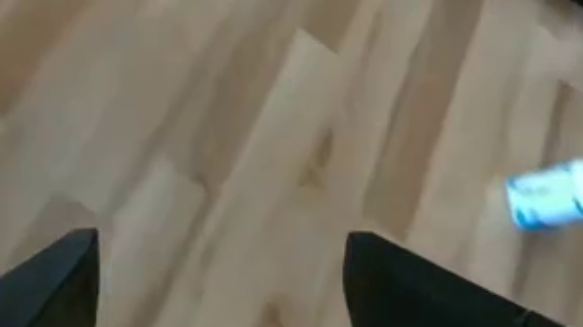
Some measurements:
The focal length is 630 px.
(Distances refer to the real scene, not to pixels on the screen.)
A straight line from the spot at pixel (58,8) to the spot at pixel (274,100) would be 0.15 metres long.
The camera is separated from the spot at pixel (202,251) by 0.37 metres.
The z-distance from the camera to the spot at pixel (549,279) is 0.49 metres.
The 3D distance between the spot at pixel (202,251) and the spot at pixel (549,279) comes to 0.27 metres.
